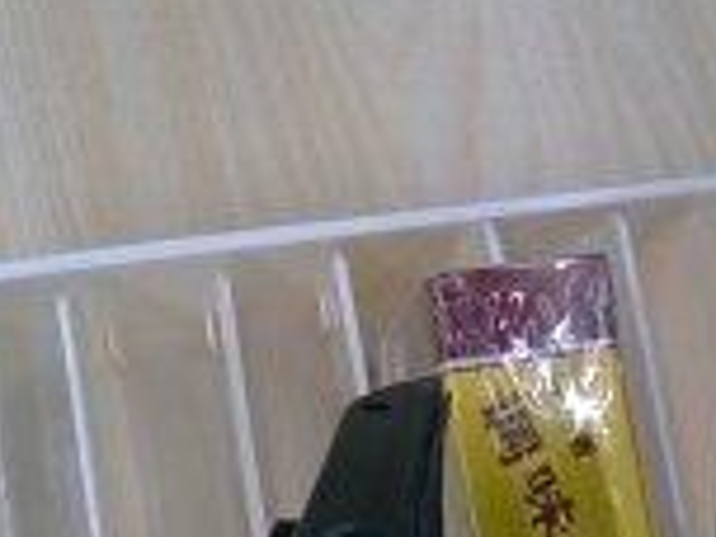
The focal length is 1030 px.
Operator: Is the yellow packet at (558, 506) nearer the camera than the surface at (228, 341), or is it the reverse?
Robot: The yellow packet at (558, 506).
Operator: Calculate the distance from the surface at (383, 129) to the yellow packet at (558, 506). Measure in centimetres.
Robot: 15.8 centimetres.
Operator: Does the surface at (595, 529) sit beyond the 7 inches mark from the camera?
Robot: No.
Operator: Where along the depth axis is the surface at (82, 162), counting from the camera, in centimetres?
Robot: 25.5 centimetres.
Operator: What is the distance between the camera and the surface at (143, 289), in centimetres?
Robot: 23.7 centimetres.
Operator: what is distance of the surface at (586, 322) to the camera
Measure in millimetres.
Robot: 124 millimetres.
